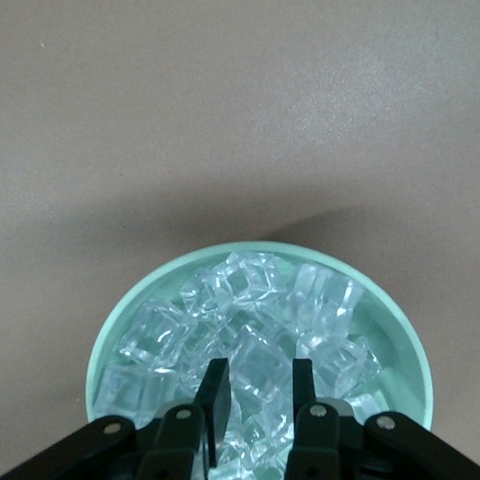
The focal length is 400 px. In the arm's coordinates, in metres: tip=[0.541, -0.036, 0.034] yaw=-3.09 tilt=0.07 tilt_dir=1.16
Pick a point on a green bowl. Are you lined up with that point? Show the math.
Green bowl: pixel (402, 388)
Going straight down, the gripper lands at: (261, 375)
Offset right in the image ≈ 0.059 m
Offset up in the image ≈ -0.003 m
Image right, in the arm's axes = (cos(yaw), sin(yaw)) = (cos(-3.09), sin(-3.09)) = (-0.999, -0.052)
Image up, in the arm's axes = (-sin(yaw), cos(yaw)) = (0.052, -0.999)
Move = offset right × image right + offset up × image up = 0.059 × (-0.999, -0.052) + (-0.003) × (0.052, -0.999) = (-0.059, 0.000) m
Target = tip + move = (0.541, -0.036) + (-0.059, 0.000) = (0.482, -0.036) m
Length of the move = √((-0.059)² + 0.000²) = 0.059 m
Lined up (within 0.02 m)? 0.059 ≥ 0.02, so no
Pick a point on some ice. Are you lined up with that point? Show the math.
Ice: pixel (154, 342)
Going straight down, the gripper lands at: (261, 375)
Offset right in the image ≈ -0.045 m
Offset up in the image ≈ 0.015 m
Image right, in the arm's axes = (cos(yaw), sin(yaw)) = (cos(-3.09), sin(-3.09)) = (-0.999, -0.052)
Image up, in the arm's axes = (-sin(yaw), cos(yaw)) = (0.052, -0.999)
Move = offset right × image right + offset up × image up = -0.045 × (-0.999, -0.052) + 0.015 × (0.052, -0.999) = (0.046, -0.013) m
Target = tip + move = (0.541, -0.036) + (0.046, -0.013) = (0.587, -0.049) m
Length of the move = √(0.046² + (-0.013)²) = 0.048 m
Lined up (within 0.02 m)? 0.048 ≥ 0.02, so no
